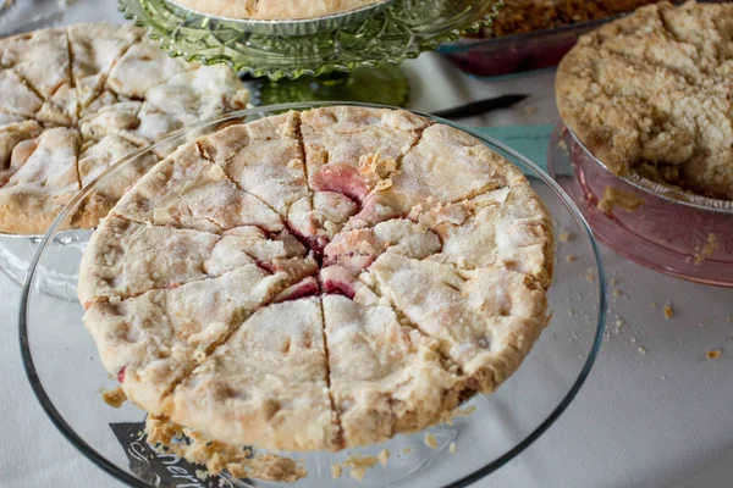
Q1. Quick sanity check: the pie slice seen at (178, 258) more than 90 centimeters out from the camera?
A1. No

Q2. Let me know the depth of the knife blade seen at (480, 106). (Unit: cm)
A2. 82.8

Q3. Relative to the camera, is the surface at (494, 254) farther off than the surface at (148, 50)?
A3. No

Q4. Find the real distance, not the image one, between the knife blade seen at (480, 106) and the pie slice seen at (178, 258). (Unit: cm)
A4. 32.3

